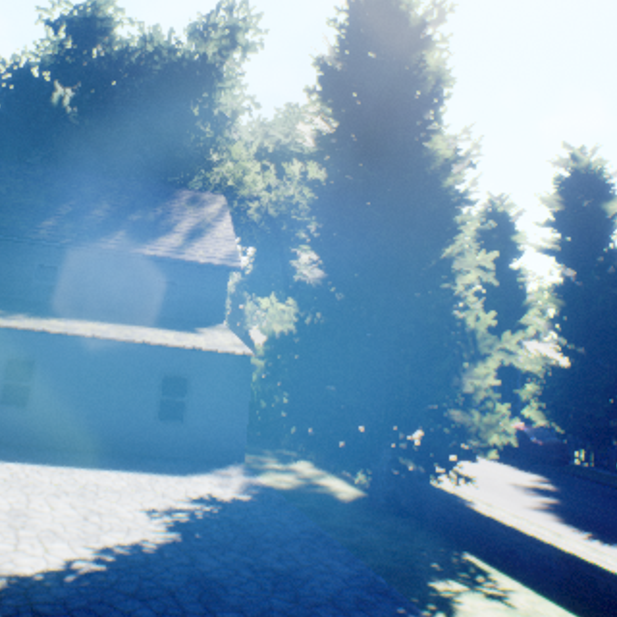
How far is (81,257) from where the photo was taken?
2451 cm

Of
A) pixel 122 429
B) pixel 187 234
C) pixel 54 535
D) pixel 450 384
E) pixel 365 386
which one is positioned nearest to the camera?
pixel 54 535

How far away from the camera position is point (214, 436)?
2132 cm

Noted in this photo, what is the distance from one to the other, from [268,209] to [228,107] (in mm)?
7877

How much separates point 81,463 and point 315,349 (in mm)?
7279

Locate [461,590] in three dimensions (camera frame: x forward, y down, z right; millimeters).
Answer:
(12503, 4701, 2486)

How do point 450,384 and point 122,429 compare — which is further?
point 122,429

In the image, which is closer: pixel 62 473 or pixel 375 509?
pixel 62 473

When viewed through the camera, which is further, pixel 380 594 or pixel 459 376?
pixel 459 376

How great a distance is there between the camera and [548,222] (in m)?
35.2

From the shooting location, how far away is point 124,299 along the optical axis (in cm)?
2511

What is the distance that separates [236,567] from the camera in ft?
38.0

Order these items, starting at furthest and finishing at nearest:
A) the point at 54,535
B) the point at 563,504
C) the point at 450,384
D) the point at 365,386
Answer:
the point at 563,504, the point at 450,384, the point at 365,386, the point at 54,535

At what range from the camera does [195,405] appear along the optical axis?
69.2ft

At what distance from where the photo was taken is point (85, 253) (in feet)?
80.6

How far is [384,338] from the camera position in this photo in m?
17.9

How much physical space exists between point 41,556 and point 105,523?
2307mm

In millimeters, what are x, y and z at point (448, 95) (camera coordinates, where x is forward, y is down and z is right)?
(18321, -6356, 4092)

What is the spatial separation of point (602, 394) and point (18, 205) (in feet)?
92.5

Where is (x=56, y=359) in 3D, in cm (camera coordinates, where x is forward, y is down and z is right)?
(1951, 164, -812)

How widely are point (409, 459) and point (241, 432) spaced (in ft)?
18.7

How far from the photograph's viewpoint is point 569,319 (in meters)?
33.0

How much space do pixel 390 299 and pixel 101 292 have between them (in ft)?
43.3
